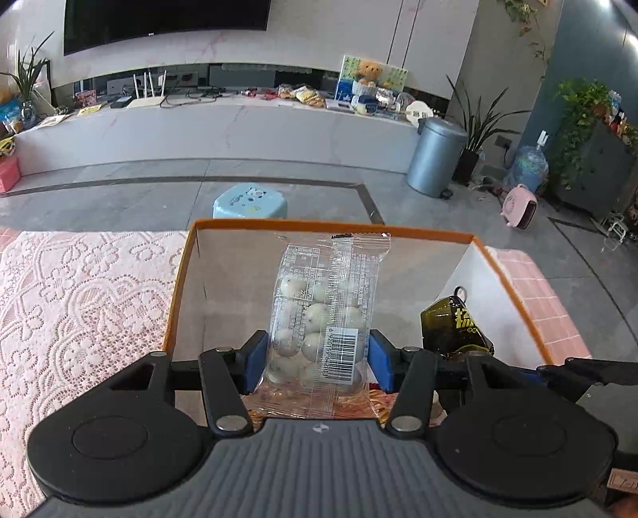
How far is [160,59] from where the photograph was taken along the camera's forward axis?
1.134 m

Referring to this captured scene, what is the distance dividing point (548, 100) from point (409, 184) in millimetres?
1488

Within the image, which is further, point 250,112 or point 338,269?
point 250,112

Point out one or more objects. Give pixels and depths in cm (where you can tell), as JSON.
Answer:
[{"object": "clear candy packet", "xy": [323, 314]}, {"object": "orange-rimmed box", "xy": [488, 299], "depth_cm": 27.3}]

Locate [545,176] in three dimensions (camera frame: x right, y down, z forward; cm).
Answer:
(170.8, -68.3, 170.4)

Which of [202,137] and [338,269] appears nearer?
[338,269]

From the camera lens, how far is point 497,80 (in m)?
1.436

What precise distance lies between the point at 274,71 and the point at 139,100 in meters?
0.752

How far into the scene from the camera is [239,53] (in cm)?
122.4

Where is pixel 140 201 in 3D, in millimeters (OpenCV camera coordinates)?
(-759, -274, 1080)

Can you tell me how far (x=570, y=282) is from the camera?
47.85 inches

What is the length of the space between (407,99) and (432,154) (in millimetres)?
399

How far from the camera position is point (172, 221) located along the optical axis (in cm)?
102.4

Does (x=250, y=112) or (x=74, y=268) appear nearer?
(x=74, y=268)

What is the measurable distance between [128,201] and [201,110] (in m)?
0.547

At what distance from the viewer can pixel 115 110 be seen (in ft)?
3.558

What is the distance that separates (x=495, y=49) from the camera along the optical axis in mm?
1275

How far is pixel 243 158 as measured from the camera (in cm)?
143.1
